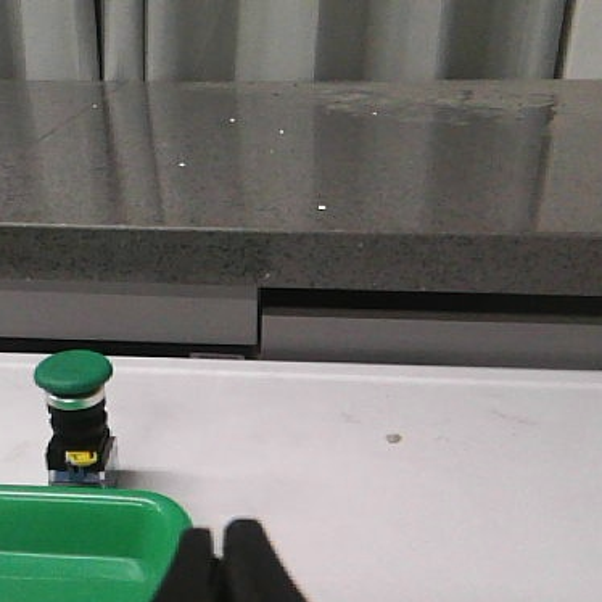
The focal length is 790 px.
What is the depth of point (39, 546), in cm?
37.9
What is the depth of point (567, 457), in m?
0.446
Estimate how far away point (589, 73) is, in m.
1.040
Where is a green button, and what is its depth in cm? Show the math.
Position in the image: (78, 371)
Opposite edges: (34, 373), (111, 373)
Size in pixels = 111 - 34 = 77 px
Real size ≈ 3.7 cm
Distance = focal length · real size / size in pixels = 790 · 3.7 / 77 = 38.0 cm
